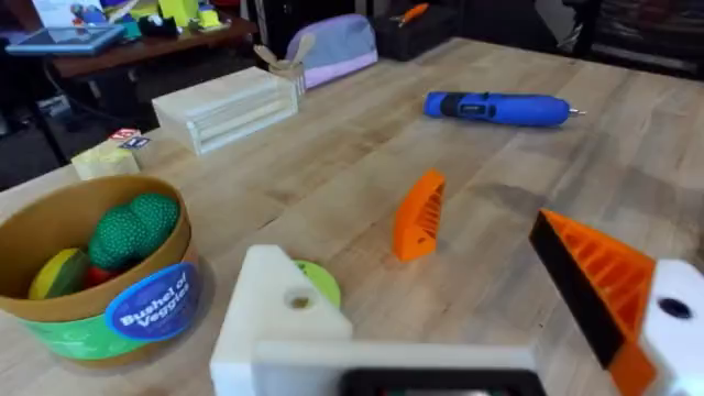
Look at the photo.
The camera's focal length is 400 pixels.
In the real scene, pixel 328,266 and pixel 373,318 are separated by 73 mm, point to point.
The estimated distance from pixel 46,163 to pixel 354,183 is 2411 mm.
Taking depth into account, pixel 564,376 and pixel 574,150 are 354 mm apart.
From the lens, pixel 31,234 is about 328 mm away.
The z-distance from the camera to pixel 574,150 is 549 mm.
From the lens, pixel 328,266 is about 392 mm away.
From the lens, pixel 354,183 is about 504 mm away.
